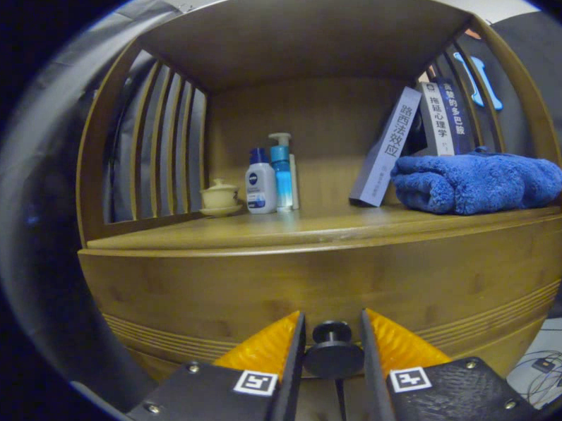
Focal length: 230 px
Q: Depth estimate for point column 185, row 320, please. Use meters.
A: roughly 0.16 meters
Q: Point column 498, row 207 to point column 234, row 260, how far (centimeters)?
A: roughly 21 centimeters
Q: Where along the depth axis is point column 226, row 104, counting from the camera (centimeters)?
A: roughly 53 centimeters
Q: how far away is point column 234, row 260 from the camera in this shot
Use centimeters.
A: roughly 15 centimeters
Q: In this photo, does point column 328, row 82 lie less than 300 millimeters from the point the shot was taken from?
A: no
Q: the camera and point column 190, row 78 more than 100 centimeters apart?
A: no
